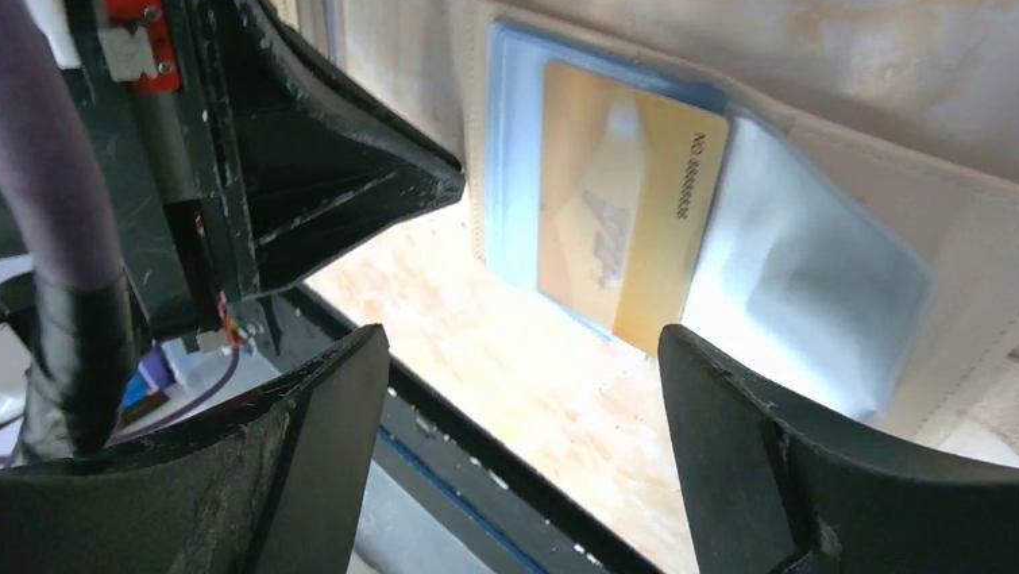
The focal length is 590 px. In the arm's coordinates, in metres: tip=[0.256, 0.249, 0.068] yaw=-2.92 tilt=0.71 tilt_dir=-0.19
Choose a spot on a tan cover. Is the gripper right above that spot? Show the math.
Tan cover: at (1008, 242)
Going straight down, the gripper lands at: (624, 249)
Gap right in the picture ≈ 0.087 m
Gap up in the picture ≈ 0.036 m
Picture right, in the arm's axes = (cos(yaw), sin(yaw)) = (cos(-2.92), sin(-2.92)) = (-0.976, -0.220)
Picture up, in the arm's axes = (-sin(yaw), cos(yaw)) = (0.220, -0.976)
Move = gap right × picture right + gap up × picture up = 0.087 × (-0.976, -0.220) + 0.036 × (0.220, -0.976) = (-0.077, -0.054) m
Goal = tip + move = (0.256, 0.249) + (-0.077, -0.054) = (0.179, 0.195) m
Length of the move = √((-0.077)² + (-0.054)²) = 0.094 m
Lined up (within 0.02 m)? 0.094 ≥ 0.02, so no
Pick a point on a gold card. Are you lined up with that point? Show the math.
Gold card: at (632, 145)
Going straight down, the gripper lands at: (624, 249)
Gap right in the picture ≈ 0.000 m
Gap up in the picture ≈ 0.035 m
Picture right, in the arm's axes = (cos(yaw), sin(yaw)) = (cos(-2.92), sin(-2.92)) = (-0.976, -0.220)
Picture up, in the arm's axes = (-sin(yaw), cos(yaw)) = (0.220, -0.976)
Move = gap right × picture right + gap up × picture up = 0.000 × (-0.976, -0.220) + 0.035 × (0.220, -0.976) = (0.008, -0.034) m
Goal = tip + move = (0.256, 0.249) + (0.008, -0.034) = (0.264, 0.215) m
Length of the move = √(0.008² + (-0.034)²) = 0.035 m
Lined up (within 0.02 m)? 0.035 ≥ 0.02, so no
